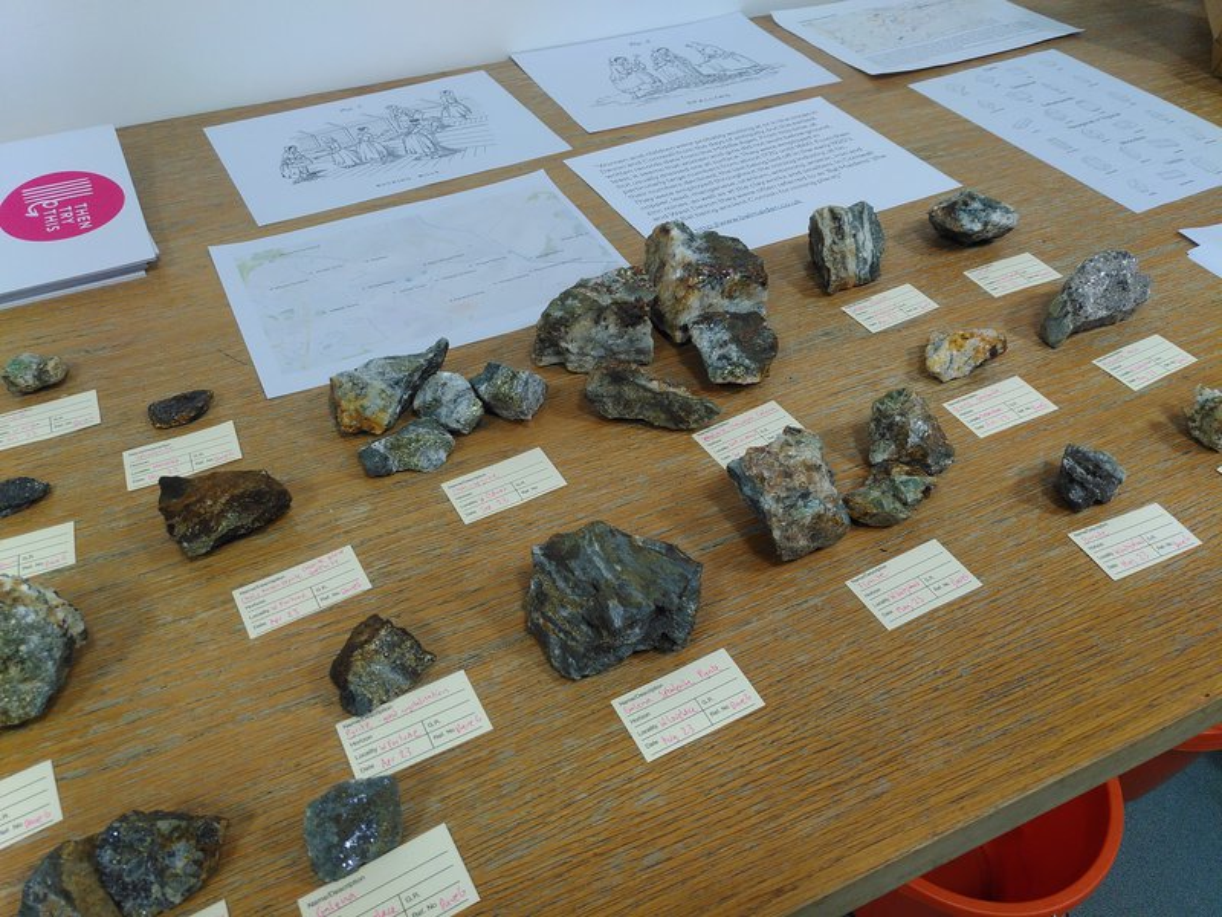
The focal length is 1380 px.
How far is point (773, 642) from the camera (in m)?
0.815
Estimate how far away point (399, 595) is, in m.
0.835
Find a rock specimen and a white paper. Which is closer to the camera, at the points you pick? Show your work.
Rock specimen: pixel (608, 598), depth ≈ 79.1 cm
White paper: pixel (407, 277), depth ≈ 105.5 cm
Comparison: 79.1 < 105.5
Closer: rock specimen
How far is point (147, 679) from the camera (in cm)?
79.3
